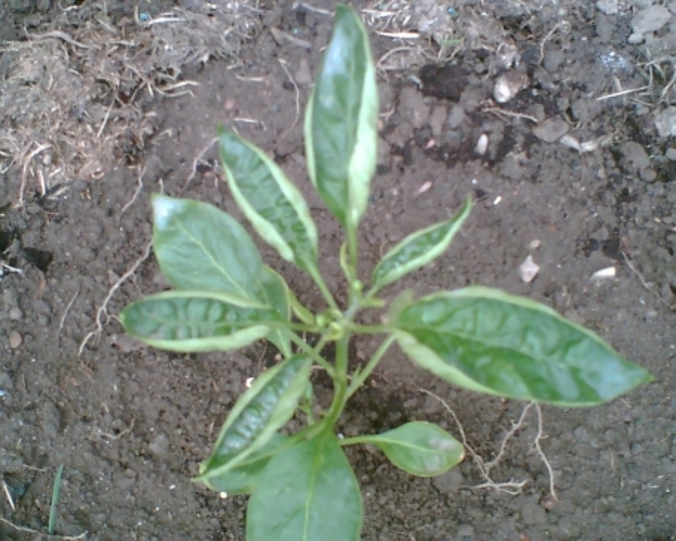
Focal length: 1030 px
| point-to-point distance the green stem at (339,382)–the twig on ground at (495,461) (centimetres) | 12 |
| distance from camera to the green leaf at (511,350) (centimetres) | 35 |
| true-size winner the pebble at (648,21) vs the green leaf at (511,350) | green leaf |
